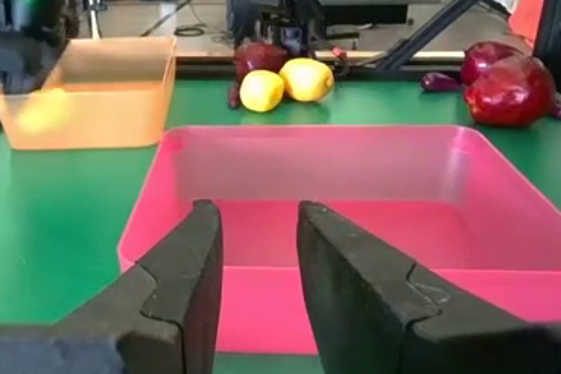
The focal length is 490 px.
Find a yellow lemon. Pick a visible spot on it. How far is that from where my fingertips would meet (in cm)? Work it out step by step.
Where the fingertips would meet: pixel (261, 222), depth ≈ 11.0 cm
Yellow lemon: pixel (260, 93), depth ≈ 62.0 cm
Forward = object depth - fingertip depth = 62.0 - 11.0 = 51.0 cm
Right of the fingertips ≈ 4.7 cm
Down from the fingertips ≈ -7.3 cm
Total distance = sqrt(forward^2 + right^2 + down^2) = sqrt(51.0^2 + 4.7^2 + (-7.3)^2) = 51.7 cm
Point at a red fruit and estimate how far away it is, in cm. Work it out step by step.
Location: (510, 98)
Edges: (471, 114), (551, 74)
Size in the image = sqrt((551 - 471)^2 + (114 - 74)^2) = 89 px
Physical size ≈ 9.8 cm
Distance = focal length * physical size / size in the image = 490 * 9.8 / 89 = 54.0 cm
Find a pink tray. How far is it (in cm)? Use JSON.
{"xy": [421, 183], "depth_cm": 42.0}
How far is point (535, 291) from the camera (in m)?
0.236
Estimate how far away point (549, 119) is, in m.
0.587
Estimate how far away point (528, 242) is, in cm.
30.3
